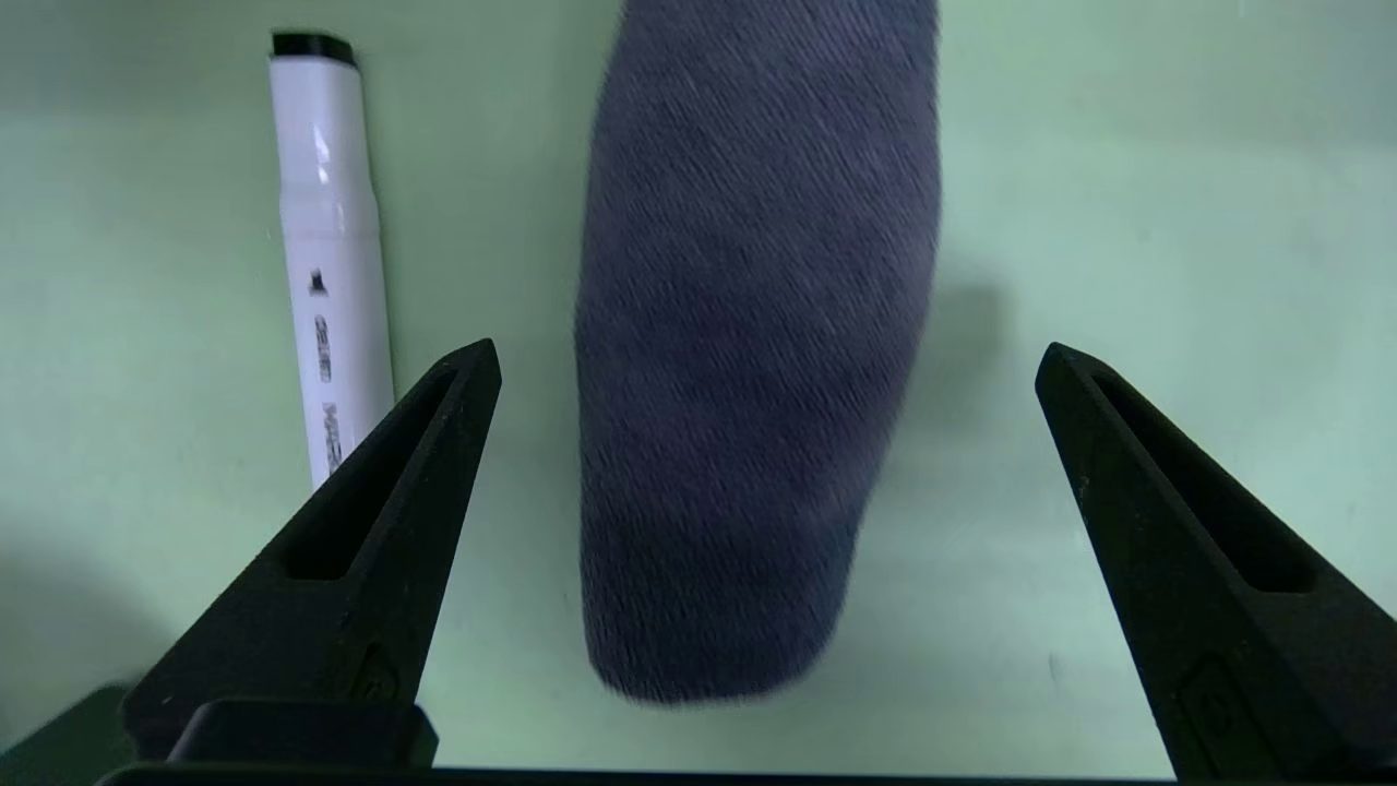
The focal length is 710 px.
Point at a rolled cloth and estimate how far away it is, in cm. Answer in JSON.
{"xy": [753, 348], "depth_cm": 10.5}
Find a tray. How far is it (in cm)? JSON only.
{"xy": [1147, 163], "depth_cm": 13.5}
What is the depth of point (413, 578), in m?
0.084
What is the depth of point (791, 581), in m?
0.116
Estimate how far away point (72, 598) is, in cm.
17.8
